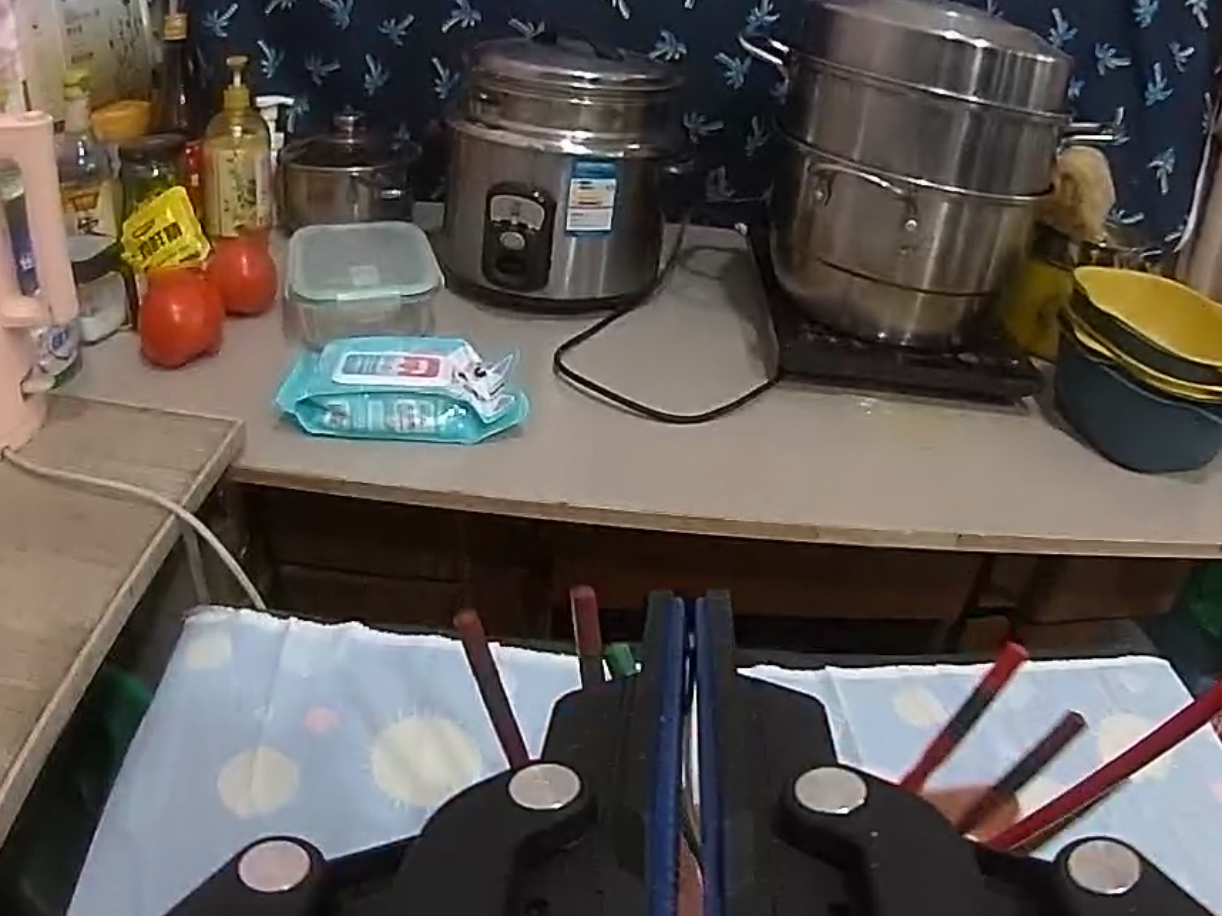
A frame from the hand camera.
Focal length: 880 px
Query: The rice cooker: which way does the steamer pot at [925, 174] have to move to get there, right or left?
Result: left
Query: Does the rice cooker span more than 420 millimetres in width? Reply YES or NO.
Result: NO
